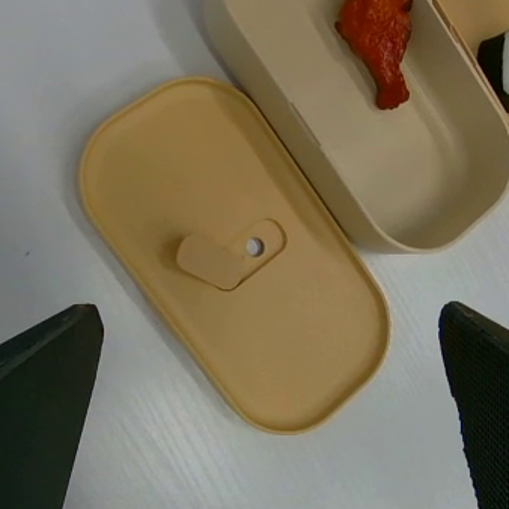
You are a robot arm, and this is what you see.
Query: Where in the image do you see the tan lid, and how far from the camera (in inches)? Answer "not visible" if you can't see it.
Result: [298, 318], 12.1 in
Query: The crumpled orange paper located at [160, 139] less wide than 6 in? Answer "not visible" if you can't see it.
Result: not visible
